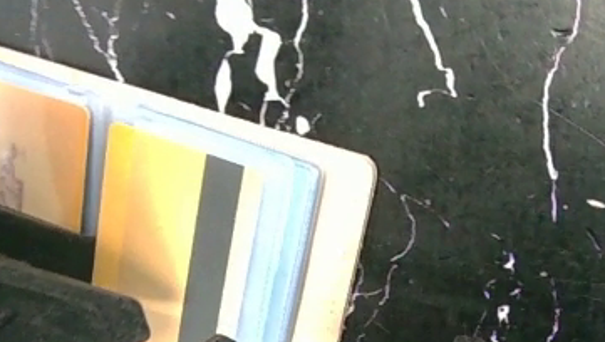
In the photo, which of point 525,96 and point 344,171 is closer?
point 525,96

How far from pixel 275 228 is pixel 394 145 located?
4.0cm

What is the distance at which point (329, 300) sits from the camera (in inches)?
7.80

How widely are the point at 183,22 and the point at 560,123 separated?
0.357ft

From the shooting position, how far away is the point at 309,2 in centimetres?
19.6

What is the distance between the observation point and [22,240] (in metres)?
0.22

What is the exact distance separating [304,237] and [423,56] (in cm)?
5.7

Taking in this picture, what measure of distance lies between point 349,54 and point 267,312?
0.243 ft

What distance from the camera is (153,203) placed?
0.714 feet

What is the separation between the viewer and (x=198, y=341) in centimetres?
21.5

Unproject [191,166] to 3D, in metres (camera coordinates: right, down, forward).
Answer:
(-0.031, -0.001, 0.210)

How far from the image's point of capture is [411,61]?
0.603 feet

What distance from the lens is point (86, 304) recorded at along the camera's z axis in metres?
0.18

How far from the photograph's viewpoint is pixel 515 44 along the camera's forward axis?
17.1 cm

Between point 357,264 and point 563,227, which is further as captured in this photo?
point 357,264

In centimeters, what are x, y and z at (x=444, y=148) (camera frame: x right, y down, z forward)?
(3.6, -0.6, 18.2)

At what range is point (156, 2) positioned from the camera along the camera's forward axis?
219mm

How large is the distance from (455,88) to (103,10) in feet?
0.36

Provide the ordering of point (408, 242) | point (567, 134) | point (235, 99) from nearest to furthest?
point (567, 134)
point (408, 242)
point (235, 99)

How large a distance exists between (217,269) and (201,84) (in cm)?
5.2

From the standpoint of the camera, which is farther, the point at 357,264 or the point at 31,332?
the point at 357,264

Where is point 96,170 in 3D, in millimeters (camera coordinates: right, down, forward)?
(-61, 0, 226)

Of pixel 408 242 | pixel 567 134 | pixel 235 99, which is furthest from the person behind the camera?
pixel 235 99
